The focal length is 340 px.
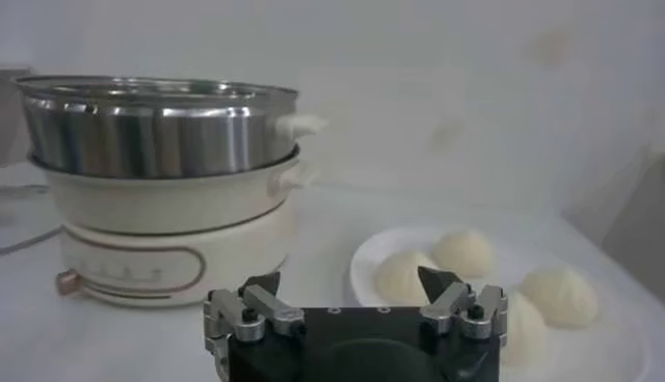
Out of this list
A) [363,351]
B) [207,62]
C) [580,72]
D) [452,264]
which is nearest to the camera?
[363,351]

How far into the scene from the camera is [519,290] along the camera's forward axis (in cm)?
42.5

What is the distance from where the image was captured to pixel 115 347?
1.046ft

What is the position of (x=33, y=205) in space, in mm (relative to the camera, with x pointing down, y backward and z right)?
(13, -590, -526)

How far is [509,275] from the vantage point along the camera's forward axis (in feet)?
1.543

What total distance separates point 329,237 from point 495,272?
0.249 meters

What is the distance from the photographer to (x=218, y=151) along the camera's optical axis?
325 millimetres

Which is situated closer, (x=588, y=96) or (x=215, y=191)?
(x=215, y=191)

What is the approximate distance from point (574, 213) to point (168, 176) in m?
0.771

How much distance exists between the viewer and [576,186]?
0.696 metres

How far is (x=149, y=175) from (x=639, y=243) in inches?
35.61

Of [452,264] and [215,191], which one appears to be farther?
[452,264]

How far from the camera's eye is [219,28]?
732 mm

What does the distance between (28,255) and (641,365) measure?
69.6 centimetres

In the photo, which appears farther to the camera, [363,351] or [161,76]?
[161,76]

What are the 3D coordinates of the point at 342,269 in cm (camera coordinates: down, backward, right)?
(9.8, -46.8, 1.0)

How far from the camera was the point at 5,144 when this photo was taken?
34.94 inches

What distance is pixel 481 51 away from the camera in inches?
25.28

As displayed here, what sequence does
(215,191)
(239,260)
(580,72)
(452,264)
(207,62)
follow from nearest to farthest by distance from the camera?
1. (215,191)
2. (239,260)
3. (452,264)
4. (580,72)
5. (207,62)

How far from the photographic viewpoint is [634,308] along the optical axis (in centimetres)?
42.1

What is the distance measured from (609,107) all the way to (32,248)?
3.214ft

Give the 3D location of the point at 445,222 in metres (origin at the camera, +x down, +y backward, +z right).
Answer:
(0.047, -0.637, 0.205)

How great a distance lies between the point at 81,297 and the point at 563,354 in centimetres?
51.6
